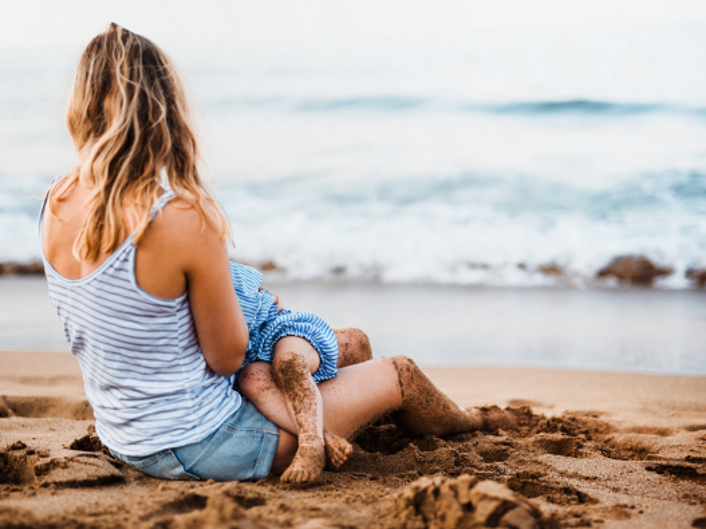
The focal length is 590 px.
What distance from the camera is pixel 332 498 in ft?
5.80

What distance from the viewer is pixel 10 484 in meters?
1.89

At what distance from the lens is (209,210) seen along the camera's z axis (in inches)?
64.9

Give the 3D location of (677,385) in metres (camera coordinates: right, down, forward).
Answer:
(1.90, 0.71, 3.55)

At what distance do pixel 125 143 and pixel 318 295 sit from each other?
4.18 meters

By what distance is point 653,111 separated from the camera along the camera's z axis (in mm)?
11722

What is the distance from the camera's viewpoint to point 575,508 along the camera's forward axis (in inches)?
72.0

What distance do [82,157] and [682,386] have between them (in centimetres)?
341

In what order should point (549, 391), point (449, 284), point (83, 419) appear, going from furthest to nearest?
point (449, 284)
point (549, 391)
point (83, 419)

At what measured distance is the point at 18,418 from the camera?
108 inches

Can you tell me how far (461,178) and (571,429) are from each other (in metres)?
7.25

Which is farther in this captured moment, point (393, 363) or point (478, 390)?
point (478, 390)

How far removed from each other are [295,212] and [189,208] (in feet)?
22.8

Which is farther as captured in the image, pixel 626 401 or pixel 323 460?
pixel 626 401

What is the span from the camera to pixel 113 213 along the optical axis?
1.60 m

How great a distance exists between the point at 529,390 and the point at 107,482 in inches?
98.3

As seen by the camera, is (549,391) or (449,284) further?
(449,284)

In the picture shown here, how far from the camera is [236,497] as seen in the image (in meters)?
1.69

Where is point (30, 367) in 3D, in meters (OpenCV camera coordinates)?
(-2.05, 0.65, 3.69)

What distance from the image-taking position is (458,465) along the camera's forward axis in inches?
86.4

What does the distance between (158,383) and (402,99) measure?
12474mm

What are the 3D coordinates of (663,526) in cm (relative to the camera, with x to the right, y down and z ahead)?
(88, 75, 171)

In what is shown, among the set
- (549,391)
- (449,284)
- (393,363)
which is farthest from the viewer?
(449,284)
